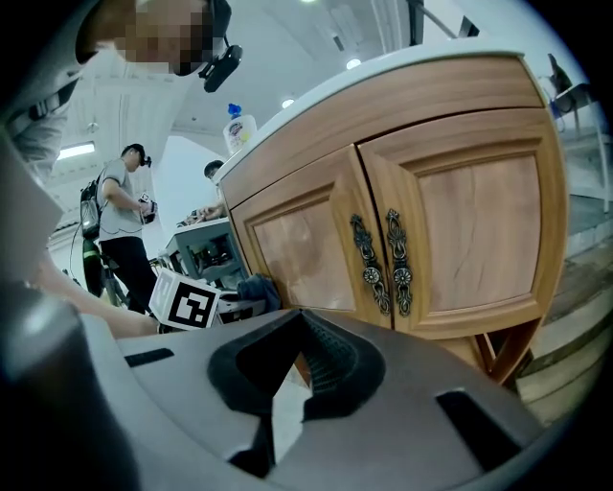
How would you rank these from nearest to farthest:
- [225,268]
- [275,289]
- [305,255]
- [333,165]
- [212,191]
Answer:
1. [333,165]
2. [305,255]
3. [275,289]
4. [225,268]
5. [212,191]

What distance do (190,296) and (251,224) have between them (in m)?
0.17

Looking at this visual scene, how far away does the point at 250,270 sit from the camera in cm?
31.7

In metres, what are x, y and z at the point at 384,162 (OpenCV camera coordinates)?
(0.085, -0.084, 0.132)

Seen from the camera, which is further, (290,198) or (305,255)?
(305,255)

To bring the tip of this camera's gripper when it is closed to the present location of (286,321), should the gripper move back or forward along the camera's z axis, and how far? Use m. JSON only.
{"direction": "back", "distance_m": 0.021}

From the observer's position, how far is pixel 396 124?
0.11 metres

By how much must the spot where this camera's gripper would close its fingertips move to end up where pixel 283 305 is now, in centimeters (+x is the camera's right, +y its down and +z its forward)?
(-4.1, 8.9, 19.8)

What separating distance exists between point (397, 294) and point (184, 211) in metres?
3.79

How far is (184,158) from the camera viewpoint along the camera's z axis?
2637mm

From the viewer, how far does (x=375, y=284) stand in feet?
0.56

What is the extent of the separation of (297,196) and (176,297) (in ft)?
0.69

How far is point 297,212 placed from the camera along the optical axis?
0.22m

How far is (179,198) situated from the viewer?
8.401 feet

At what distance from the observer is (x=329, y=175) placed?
6.60 inches

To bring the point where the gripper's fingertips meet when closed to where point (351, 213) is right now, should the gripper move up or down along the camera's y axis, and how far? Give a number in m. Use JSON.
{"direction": "up", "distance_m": 0.087}

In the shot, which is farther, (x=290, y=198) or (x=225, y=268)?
(x=225, y=268)

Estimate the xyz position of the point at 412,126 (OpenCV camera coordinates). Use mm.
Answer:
(111, -119, 105)

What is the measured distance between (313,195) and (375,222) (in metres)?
0.09

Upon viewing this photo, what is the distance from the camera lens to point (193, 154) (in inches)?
111.88

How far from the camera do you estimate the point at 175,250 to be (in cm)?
76.7

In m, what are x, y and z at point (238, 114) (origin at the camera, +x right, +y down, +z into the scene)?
(-0.177, -0.343, 0.297)

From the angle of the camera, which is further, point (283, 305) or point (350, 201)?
point (283, 305)

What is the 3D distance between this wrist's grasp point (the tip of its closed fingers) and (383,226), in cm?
12.8

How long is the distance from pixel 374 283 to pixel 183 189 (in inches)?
156.16

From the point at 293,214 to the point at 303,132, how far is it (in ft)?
0.39

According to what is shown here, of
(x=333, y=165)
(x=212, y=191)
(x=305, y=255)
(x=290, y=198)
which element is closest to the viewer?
(x=333, y=165)
